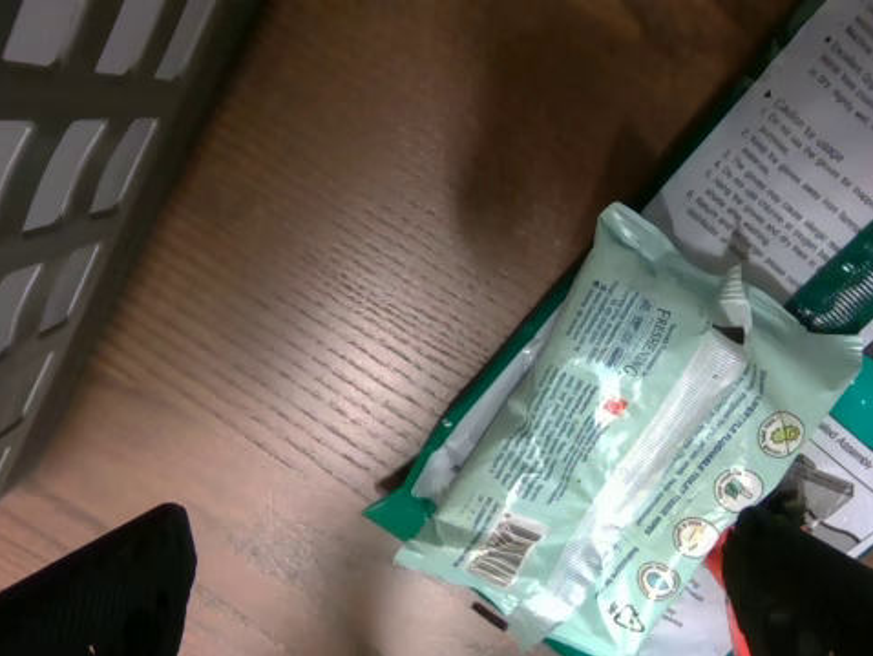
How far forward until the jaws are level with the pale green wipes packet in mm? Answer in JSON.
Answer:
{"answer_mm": 65}
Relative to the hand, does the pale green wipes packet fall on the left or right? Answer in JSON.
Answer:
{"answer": "right"}
